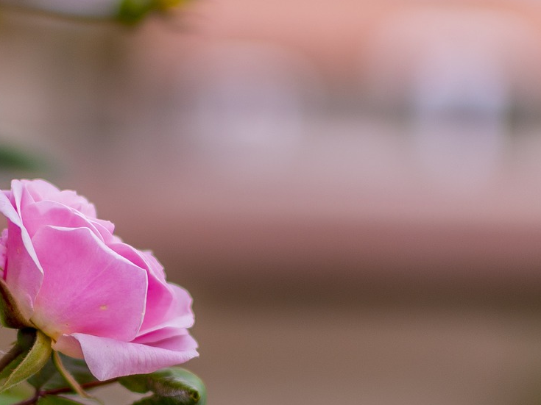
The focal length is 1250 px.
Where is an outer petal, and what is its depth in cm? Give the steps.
Location: (131, 353)
Endpoints: (56, 346), (197, 353)
Size in the image = sqrt((197 - 56)^2 + (353 - 346)^2) = 141 px
Actual size: about 3.5 cm
Distance from the camera = focal length * actual size / size in the image = 1250 * 3.5 / 141 = 31.0 cm
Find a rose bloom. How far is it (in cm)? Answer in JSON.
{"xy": [88, 284], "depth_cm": 31.6}
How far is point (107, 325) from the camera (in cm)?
31.9
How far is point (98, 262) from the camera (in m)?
0.314
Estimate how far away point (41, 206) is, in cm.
32.0
